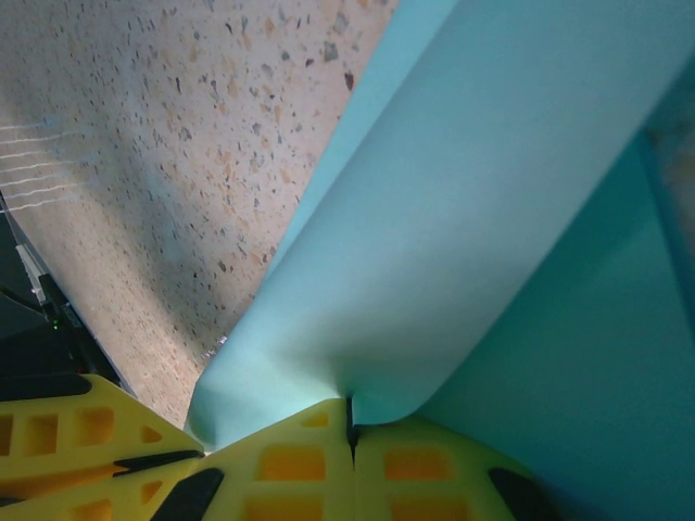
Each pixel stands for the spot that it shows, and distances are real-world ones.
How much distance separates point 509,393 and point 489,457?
0.037ft

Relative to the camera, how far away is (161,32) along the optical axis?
3.96 inches

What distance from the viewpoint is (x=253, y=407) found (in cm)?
12.0

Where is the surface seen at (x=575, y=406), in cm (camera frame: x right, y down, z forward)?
(3.0, 1.9, 5.5)

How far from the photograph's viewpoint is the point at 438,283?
62mm

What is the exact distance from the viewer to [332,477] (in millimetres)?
60

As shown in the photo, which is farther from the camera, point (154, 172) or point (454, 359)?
point (154, 172)

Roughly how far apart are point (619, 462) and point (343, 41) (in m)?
0.07

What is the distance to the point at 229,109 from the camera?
91 millimetres

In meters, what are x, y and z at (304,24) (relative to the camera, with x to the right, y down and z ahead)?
(-0.007, -0.038, 0.067)

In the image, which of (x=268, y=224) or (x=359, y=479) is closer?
(x=359, y=479)

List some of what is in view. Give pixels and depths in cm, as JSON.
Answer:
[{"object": "paper", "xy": [489, 217], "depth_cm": 5.3}]

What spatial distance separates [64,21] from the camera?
0.15 metres

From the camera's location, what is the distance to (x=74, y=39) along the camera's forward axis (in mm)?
146

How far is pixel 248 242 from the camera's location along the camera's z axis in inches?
4.15

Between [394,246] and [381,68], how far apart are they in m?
0.03

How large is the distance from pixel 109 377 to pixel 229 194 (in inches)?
12.84

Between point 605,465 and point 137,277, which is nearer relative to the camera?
point 605,465
